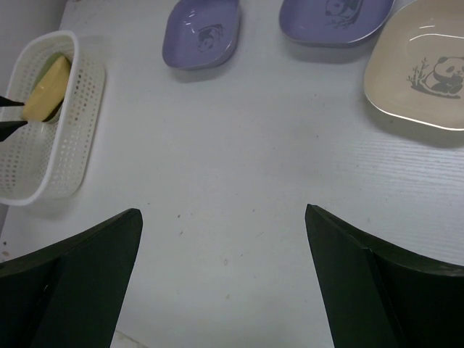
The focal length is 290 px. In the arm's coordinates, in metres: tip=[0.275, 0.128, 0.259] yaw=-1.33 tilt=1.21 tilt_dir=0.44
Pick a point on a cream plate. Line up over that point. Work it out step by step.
Cream plate: pixel (424, 69)
Going straight down, the gripper lands at: (319, 238)
Error right in the picture: about 0.139 m
Error up in the picture: about 0.184 m
Picture right, in the arm's axes = (cos(yaw), sin(yaw)) = (cos(-1.33), sin(-1.33)) = (0.238, -0.971)
Picture up, in the arm's axes = (-sin(yaw), cos(yaw)) = (0.971, 0.238)
Move = error right * picture right + error up * picture up = 0.139 * (0.238, -0.971) + 0.184 * (0.971, 0.238) = (0.212, -0.091) m
Target = tip + move = (0.275, 0.128) + (0.212, -0.091) = (0.487, 0.037) m
Distance to move = sqrt(0.212^2 + (-0.091)^2) = 0.231 m
Lined up to begin with (within 0.02 m)? 0.231 >= 0.02, so no
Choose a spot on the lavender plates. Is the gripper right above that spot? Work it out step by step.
Lavender plates: pixel (201, 34)
Going straight down, the gripper lands at: (319, 238)
Error right in the picture: about -0.162 m
Error up in the picture: about 0.355 m
Picture right, in the arm's axes = (cos(yaw), sin(yaw)) = (cos(-1.33), sin(-1.33)) = (0.238, -0.971)
Picture up, in the arm's axes = (-sin(yaw), cos(yaw)) = (0.971, 0.238)
Move = error right * picture right + error up * picture up = -0.162 * (0.238, -0.971) + 0.355 * (0.971, 0.238) = (0.306, 0.242) m
Target = tip + move = (0.275, 0.128) + (0.306, 0.242) = (0.581, 0.370) m
Distance to move = sqrt(0.306^2 + 0.242^2) = 0.390 m
Lined up (within 0.02 m)? 0.390 >= 0.02, so no
